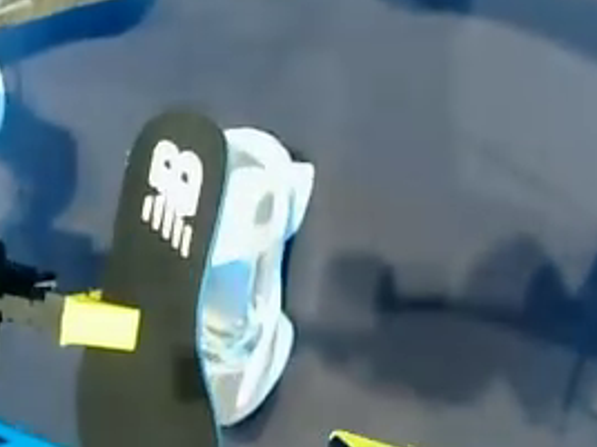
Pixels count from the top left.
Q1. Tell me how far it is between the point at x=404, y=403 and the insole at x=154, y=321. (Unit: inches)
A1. 12.2in.

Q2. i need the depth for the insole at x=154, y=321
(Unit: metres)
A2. 0.234m.

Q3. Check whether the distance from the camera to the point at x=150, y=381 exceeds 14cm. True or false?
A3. True.

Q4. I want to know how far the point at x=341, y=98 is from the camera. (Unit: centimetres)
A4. 50.7cm.

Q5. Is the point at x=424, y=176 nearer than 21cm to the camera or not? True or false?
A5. False.

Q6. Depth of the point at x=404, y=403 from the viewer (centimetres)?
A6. 44.5cm.

